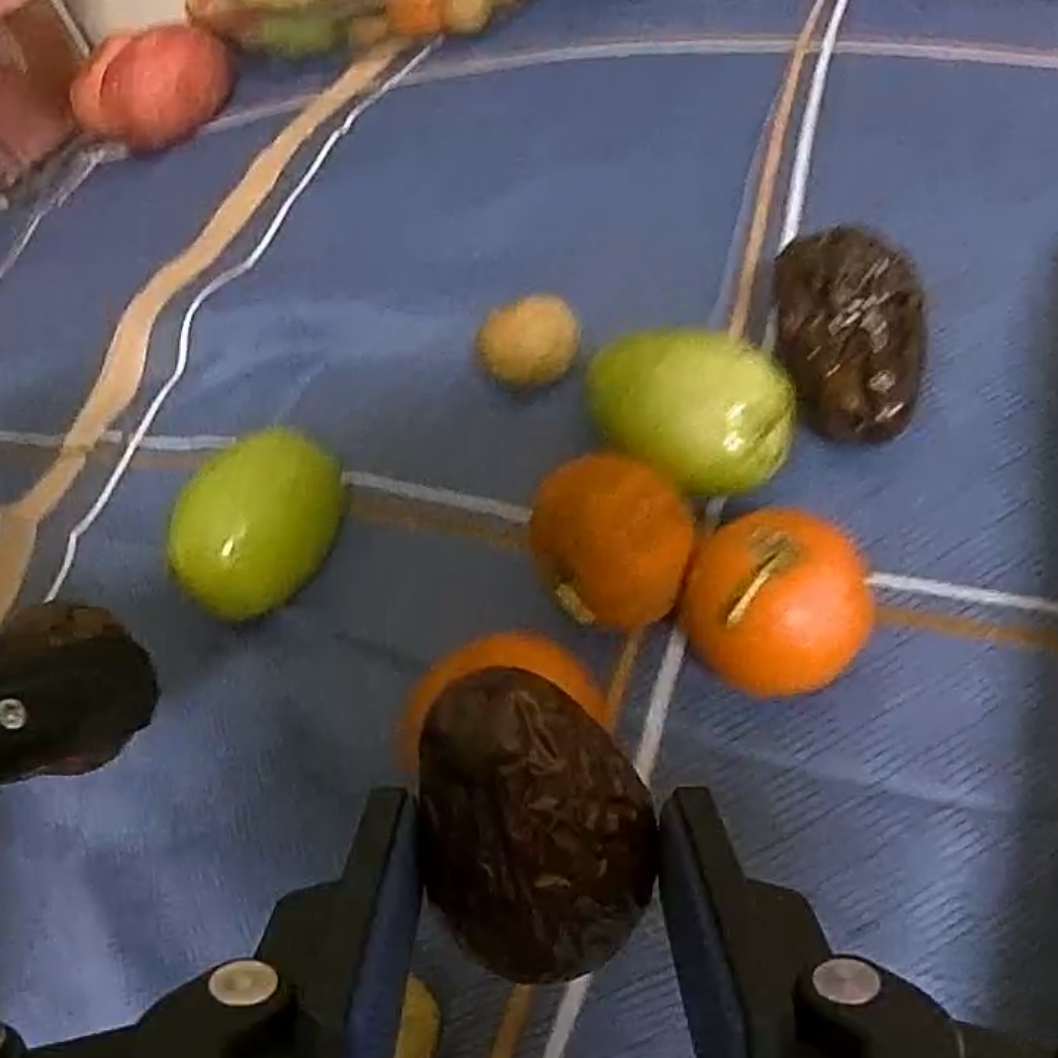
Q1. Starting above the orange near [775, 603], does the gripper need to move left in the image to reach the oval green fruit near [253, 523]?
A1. yes

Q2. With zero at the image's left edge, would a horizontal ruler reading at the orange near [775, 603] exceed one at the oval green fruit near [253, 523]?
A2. yes

